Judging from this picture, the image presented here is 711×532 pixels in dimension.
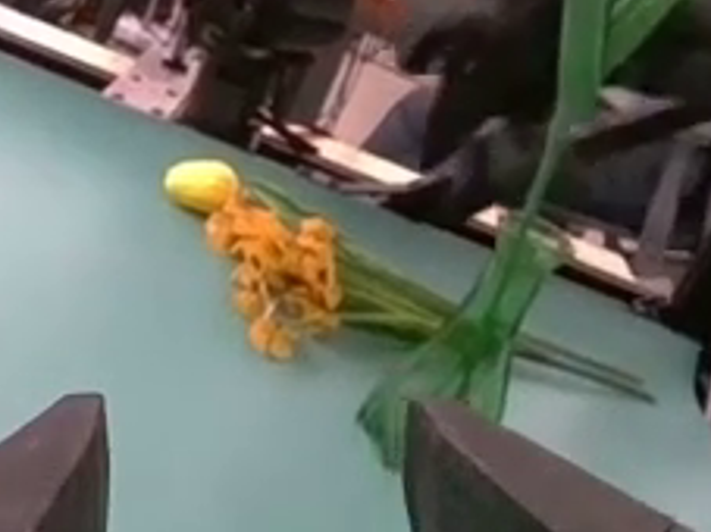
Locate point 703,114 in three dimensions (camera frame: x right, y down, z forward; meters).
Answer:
(0.215, -0.096, 0.690)

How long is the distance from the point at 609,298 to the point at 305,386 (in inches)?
12.87

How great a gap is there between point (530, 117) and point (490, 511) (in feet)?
1.61

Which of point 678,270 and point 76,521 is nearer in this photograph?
point 76,521

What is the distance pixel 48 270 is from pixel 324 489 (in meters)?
0.18

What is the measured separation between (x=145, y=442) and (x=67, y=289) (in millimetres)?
116

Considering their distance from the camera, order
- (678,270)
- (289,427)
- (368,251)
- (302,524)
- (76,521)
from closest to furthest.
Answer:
(76,521), (302,524), (289,427), (368,251), (678,270)

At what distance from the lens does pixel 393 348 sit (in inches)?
23.61

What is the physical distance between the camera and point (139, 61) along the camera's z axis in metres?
0.79

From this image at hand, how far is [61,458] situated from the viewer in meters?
0.08

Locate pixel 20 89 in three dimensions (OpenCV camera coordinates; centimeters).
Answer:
(-24.1, -12.8, 70.3)

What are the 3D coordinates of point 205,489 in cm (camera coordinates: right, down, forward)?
(-6.4, 9.5, 42.5)

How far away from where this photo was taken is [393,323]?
23.48 inches

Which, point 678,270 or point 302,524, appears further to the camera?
point 678,270

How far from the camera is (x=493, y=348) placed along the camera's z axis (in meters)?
0.50

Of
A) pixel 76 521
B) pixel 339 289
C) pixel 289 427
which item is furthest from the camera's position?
pixel 339 289

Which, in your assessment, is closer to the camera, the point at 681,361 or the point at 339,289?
the point at 339,289

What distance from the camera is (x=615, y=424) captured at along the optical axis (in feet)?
2.09

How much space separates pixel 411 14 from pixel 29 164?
9.84 inches

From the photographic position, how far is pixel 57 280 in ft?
1.68

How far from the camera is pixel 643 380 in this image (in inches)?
27.24

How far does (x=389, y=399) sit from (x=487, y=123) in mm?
167

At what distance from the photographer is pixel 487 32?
54.1 centimetres
